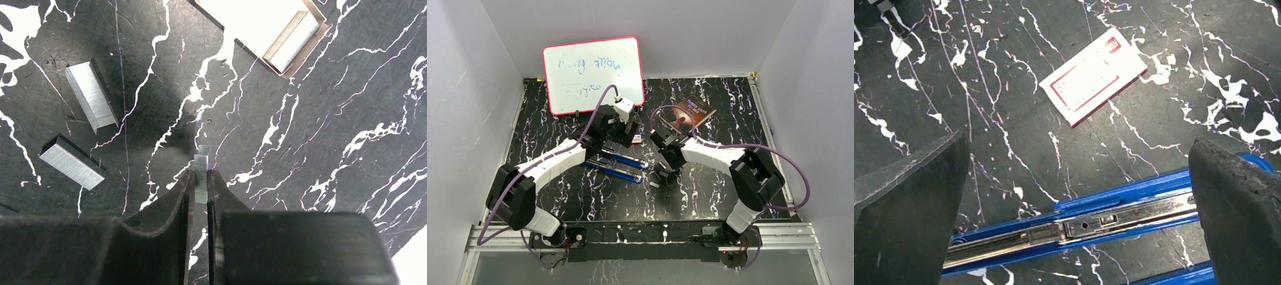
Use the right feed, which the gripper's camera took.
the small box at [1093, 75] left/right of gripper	Right
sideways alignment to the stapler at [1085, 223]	0.5 centimeters right
